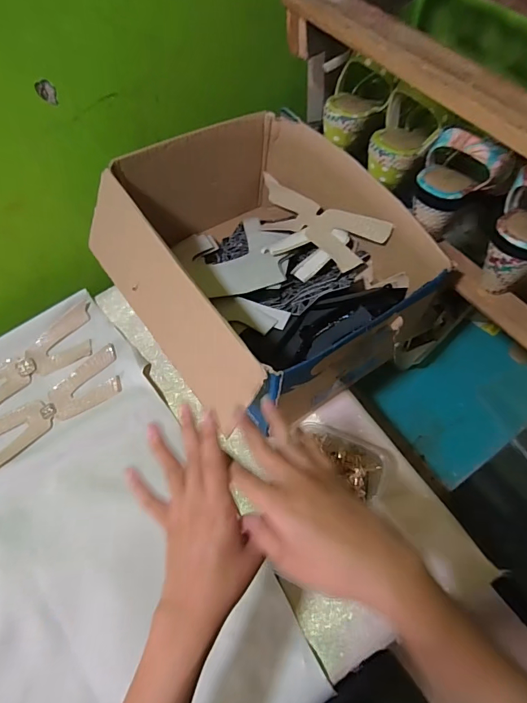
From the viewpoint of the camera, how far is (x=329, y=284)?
55.9cm

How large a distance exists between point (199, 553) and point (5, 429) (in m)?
0.41

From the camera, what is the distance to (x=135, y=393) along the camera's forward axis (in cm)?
59.3

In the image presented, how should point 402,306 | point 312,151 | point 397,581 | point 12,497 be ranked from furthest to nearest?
point 312,151 > point 12,497 > point 402,306 > point 397,581

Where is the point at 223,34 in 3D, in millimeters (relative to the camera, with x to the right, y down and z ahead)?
(-53, -411, 553)

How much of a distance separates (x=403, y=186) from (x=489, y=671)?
0.50 meters

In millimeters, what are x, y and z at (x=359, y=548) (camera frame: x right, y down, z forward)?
(61, 127, 273)

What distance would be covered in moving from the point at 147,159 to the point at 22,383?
36.3 cm

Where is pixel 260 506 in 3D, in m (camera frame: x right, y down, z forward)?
(-0.002, 0.111, 0.301)

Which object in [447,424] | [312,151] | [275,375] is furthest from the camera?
[447,424]

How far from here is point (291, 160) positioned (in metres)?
0.64

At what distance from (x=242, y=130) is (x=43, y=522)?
1.904 ft

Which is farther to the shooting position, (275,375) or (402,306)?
(402,306)

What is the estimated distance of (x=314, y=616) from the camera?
47.7cm

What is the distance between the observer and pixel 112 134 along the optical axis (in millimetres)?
556

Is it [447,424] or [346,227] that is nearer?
[346,227]

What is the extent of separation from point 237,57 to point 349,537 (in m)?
0.61

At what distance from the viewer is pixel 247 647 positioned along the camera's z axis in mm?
463

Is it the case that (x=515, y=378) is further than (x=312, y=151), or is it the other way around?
(x=515, y=378)

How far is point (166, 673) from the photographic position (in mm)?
288

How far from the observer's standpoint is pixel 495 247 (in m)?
0.46

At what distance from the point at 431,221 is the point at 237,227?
0.31 meters

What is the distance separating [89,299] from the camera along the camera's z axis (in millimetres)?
661
